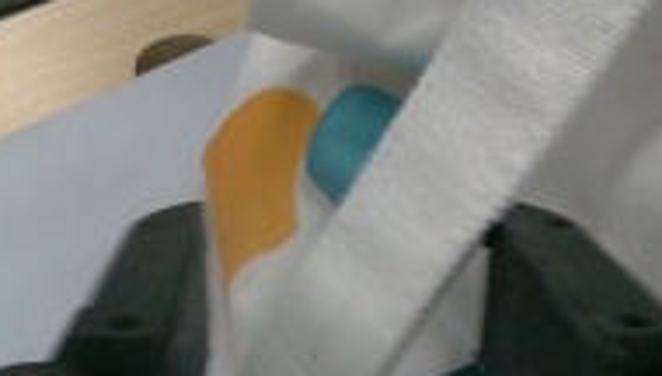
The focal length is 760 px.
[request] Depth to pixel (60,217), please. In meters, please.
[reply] 0.272
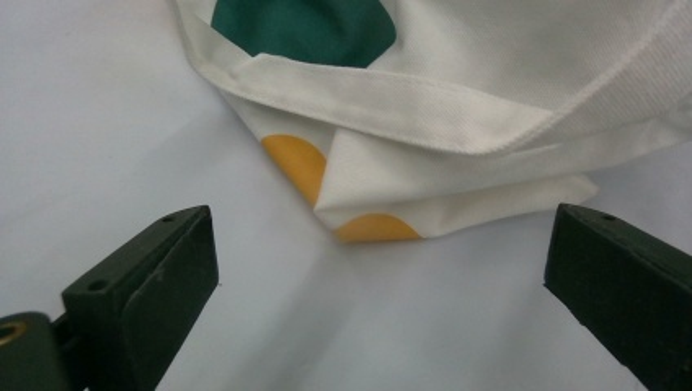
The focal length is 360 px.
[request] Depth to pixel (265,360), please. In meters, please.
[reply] 0.149
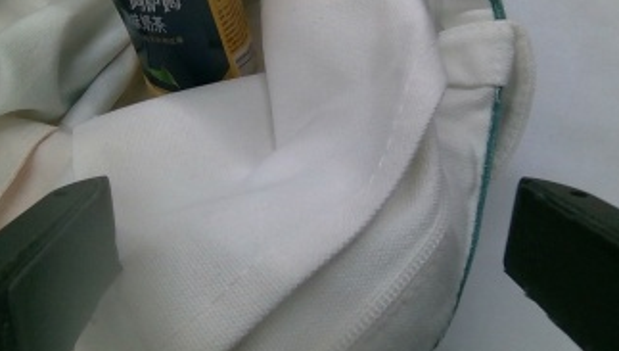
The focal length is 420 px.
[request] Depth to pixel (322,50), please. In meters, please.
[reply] 0.155
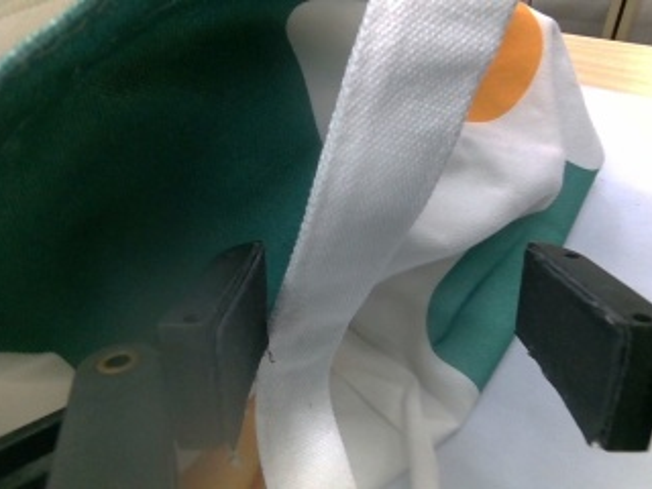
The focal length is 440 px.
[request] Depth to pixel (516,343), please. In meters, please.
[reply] 0.199
